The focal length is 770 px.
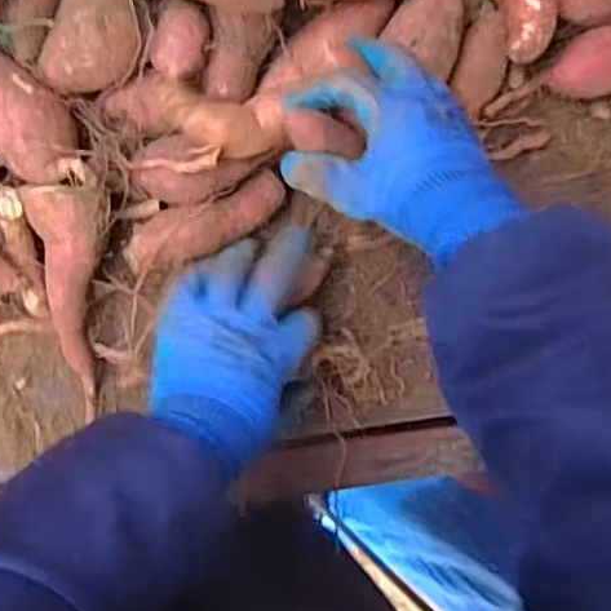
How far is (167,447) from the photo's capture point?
1.346ft

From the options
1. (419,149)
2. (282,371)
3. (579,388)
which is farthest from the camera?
(282,371)

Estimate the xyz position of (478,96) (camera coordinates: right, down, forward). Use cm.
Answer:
(12.5, -15.3, 56.5)

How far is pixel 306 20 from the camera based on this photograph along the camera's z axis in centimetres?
53.6

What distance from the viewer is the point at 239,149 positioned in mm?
486

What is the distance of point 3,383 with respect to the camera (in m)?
0.526

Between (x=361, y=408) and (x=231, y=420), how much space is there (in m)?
0.140

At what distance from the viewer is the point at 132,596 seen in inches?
14.09

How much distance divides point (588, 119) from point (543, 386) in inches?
13.24

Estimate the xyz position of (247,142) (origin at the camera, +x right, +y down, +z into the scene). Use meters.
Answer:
(-0.038, -0.104, 0.485)

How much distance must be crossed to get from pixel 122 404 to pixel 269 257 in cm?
14.9

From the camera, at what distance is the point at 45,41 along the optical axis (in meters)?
0.470

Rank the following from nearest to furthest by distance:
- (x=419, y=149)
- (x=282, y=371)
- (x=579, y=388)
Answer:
(x=579, y=388), (x=419, y=149), (x=282, y=371)

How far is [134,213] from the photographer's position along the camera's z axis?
1.702 feet

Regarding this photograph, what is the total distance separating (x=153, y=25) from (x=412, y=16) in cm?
18.2

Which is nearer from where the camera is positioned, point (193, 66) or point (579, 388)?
point (579, 388)

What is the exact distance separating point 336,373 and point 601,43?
311 millimetres

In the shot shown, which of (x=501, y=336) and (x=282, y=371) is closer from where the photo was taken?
(x=501, y=336)

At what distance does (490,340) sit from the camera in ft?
1.256

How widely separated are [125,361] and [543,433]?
10.72 inches

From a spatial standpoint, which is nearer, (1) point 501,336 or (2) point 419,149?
(1) point 501,336

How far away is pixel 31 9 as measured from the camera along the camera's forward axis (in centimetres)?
45.9

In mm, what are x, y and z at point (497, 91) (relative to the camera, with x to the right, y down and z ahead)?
(141, -159, 574)
